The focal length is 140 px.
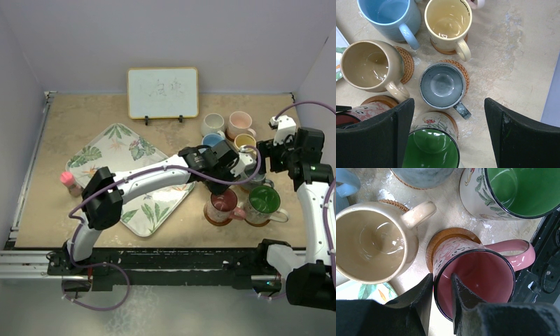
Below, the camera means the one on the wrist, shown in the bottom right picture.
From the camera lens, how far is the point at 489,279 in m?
0.18

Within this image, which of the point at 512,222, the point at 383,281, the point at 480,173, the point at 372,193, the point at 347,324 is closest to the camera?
the point at 347,324

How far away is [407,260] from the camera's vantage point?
162 mm

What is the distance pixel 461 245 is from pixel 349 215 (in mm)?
123

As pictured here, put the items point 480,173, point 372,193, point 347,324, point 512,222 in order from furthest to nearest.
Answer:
1. point 512,222
2. point 372,193
3. point 480,173
4. point 347,324

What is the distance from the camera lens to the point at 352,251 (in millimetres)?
171

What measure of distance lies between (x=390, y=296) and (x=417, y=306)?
0.21 meters

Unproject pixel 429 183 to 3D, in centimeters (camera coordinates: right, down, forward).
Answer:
(-2.7, -9.2, 18.0)

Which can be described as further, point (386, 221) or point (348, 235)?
point (386, 221)

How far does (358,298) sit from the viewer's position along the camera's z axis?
9.82 inches

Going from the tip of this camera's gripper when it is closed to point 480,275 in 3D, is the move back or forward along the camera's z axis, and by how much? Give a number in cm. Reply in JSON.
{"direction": "forward", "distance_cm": 5.8}

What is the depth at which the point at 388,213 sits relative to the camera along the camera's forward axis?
0.467 feet

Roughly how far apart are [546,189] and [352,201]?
0.28m

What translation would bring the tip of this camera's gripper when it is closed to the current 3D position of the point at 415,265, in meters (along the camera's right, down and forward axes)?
(-0.055, -0.001, 0.106)

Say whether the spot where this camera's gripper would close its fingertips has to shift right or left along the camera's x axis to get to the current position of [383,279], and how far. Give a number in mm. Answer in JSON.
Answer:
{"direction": "left", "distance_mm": 68}

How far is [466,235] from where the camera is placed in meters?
0.24

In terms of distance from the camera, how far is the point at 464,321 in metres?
0.05

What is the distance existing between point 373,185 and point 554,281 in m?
0.40

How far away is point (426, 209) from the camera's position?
0.519ft

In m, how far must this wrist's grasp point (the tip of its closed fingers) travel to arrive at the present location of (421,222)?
0.07

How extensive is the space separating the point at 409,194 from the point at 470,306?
23.1 cm

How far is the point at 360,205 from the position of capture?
0.452ft

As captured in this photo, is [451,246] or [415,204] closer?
[451,246]

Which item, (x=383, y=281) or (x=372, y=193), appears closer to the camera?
(x=383, y=281)

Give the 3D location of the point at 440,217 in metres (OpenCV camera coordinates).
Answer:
(-0.017, -0.063, 0.241)

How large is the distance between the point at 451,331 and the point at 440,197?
0.28 meters

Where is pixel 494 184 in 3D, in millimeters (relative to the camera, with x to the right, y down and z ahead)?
(75, -115, 226)
